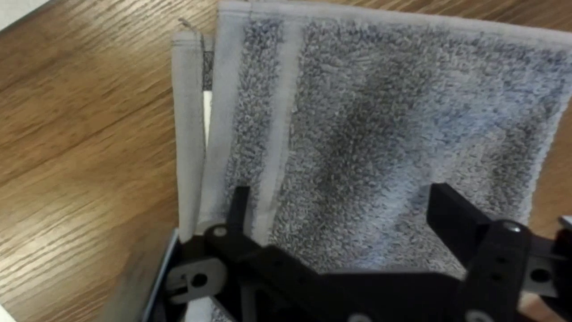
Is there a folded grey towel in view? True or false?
True.
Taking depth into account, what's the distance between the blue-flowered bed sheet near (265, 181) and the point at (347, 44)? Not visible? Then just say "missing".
missing
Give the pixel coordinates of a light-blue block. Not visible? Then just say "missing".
missing
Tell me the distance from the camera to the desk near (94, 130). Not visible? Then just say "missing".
Around 16.7 cm.
